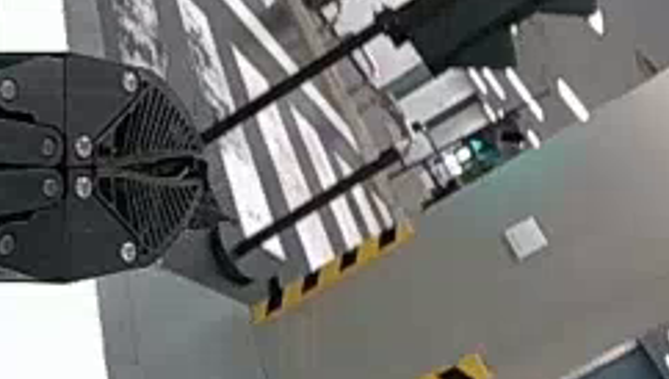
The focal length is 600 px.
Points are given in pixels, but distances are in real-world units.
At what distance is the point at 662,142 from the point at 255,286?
6.180 ft

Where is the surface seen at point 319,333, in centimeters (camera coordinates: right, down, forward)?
(-5.4, 58.3, 248.5)

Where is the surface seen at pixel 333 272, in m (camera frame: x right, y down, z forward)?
(0.001, 0.350, 2.579)

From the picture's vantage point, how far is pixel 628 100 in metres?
2.290

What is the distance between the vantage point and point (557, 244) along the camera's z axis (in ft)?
7.163

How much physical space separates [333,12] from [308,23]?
1.500 m

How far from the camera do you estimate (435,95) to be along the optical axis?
12.005 metres

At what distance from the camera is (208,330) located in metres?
2.304

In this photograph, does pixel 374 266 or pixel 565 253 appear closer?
pixel 565 253

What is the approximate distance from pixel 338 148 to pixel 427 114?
5.673 m

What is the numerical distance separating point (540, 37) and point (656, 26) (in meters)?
3.009

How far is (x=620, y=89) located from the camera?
5211mm

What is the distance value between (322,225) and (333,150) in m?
1.935

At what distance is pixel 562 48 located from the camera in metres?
6.229

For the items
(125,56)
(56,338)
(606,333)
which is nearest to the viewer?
(56,338)

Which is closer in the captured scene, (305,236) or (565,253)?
(565,253)

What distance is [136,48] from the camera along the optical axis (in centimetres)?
317.2

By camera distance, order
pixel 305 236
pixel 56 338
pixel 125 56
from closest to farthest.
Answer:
pixel 56 338, pixel 125 56, pixel 305 236

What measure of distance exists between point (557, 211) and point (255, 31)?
4648 millimetres

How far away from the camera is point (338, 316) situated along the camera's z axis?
2.474 m

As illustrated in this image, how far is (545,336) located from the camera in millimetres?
2087

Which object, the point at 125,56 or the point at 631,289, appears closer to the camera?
the point at 631,289

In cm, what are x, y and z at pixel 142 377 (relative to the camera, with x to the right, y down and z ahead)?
(-55.5, 54.9, 183.7)
